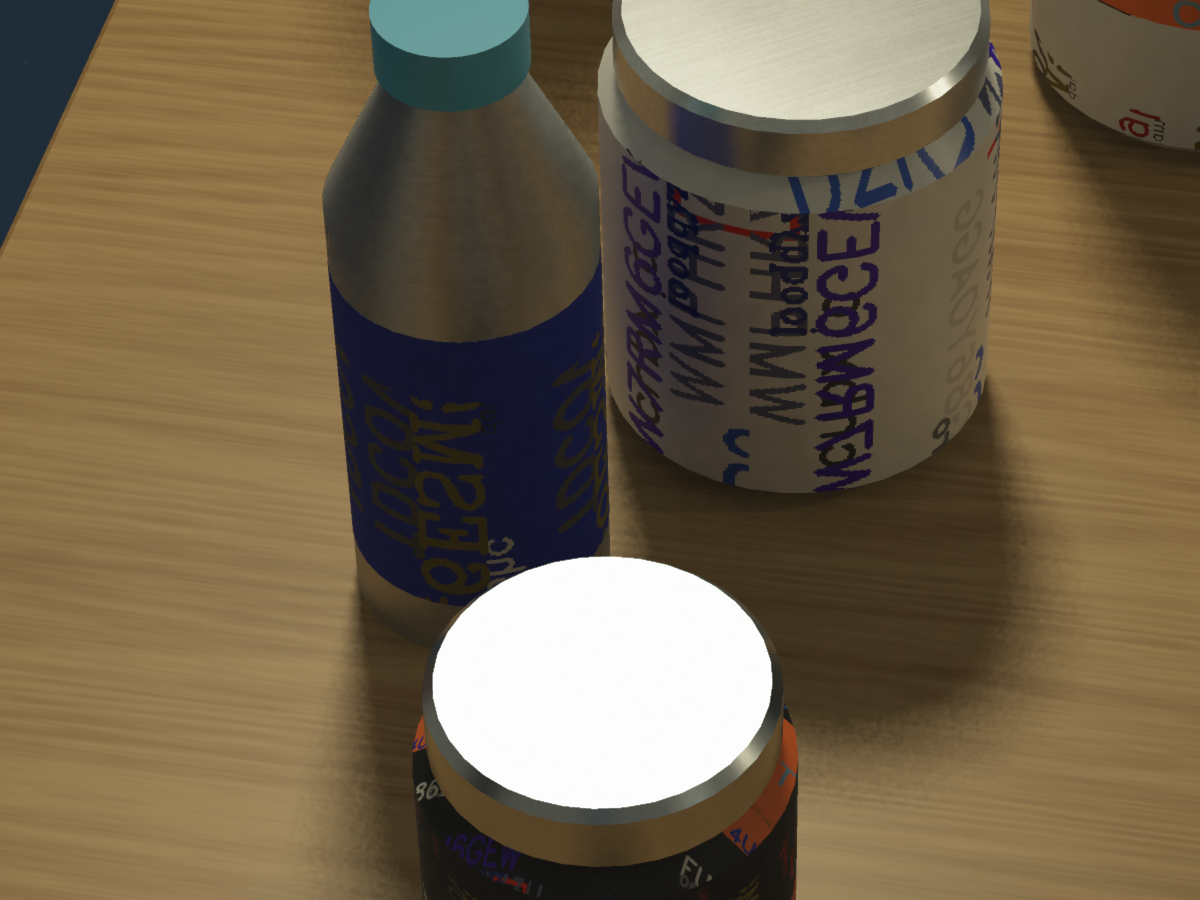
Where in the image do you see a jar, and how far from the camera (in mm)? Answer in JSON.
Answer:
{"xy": [798, 231], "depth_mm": 820}

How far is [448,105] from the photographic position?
2.495ft

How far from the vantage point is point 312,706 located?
0.840 meters

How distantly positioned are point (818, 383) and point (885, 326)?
0.75 inches

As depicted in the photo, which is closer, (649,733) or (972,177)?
(649,733)

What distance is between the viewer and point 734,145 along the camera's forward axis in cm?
81.2

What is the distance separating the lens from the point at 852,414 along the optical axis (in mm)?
858

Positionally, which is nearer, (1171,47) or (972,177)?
(972,177)

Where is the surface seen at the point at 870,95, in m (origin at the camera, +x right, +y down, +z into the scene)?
(0.054, -0.071, 0.812)

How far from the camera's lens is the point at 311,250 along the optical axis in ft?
3.088

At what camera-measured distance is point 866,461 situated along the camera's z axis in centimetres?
86.9

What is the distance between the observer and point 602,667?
2.335 ft

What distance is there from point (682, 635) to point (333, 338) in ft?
0.734

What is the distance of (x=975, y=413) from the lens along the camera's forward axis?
89.7cm

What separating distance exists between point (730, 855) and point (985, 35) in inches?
8.04

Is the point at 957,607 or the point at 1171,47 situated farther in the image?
the point at 1171,47

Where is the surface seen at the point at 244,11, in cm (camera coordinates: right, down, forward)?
(-8.8, -10.8, 100.5)

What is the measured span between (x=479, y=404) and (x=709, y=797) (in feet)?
0.435
